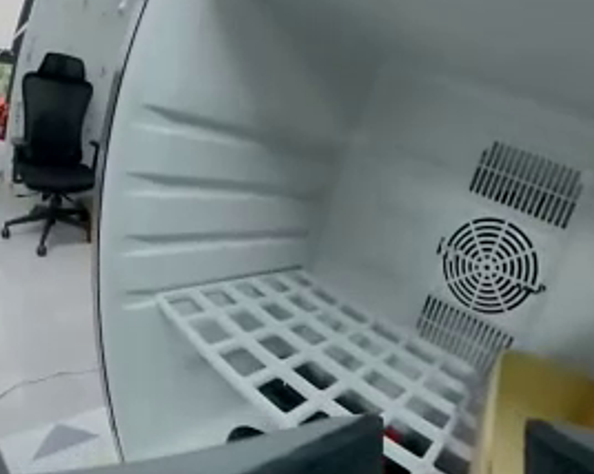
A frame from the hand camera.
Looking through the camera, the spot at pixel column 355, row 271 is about 339 millimeters away.
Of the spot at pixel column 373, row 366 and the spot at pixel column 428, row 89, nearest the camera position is the spot at pixel column 373, row 366.
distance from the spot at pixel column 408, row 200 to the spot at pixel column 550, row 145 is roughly 134 millimeters
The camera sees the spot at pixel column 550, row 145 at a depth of 200 millimeters.
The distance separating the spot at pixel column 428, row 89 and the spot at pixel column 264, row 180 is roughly 164 millimeters.
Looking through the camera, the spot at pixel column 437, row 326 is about 276 millimeters away.
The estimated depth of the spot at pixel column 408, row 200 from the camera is 293 millimeters.
